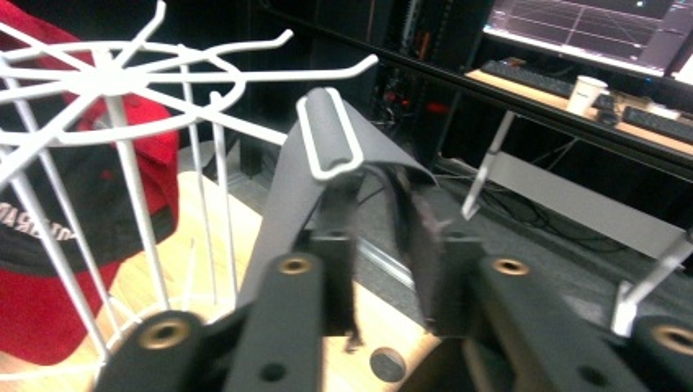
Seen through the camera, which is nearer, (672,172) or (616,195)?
(672,172)

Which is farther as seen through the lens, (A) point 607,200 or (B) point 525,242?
(B) point 525,242

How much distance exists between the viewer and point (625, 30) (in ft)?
3.700

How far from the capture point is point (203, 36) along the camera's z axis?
4.391ft

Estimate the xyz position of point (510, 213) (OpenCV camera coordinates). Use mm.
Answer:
(883, 95, 1899)

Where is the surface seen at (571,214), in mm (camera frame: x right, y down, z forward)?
(953, 82, 1494)

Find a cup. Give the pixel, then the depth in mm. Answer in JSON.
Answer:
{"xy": [587, 93], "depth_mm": 1011}

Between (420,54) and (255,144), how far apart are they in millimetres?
1010

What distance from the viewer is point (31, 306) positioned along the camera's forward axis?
0.926ft

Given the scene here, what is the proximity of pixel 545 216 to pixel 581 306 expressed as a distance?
1.927 ft

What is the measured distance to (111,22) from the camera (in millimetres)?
1068

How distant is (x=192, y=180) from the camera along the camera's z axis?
0.728 meters

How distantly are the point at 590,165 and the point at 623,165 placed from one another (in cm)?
12.2

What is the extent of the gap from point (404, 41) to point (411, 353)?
65.65 inches

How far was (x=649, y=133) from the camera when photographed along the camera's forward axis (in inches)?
39.46

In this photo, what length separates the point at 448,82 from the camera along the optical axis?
3.269 feet

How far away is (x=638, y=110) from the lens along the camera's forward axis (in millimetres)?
1114

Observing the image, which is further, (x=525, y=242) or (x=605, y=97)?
(x=525, y=242)
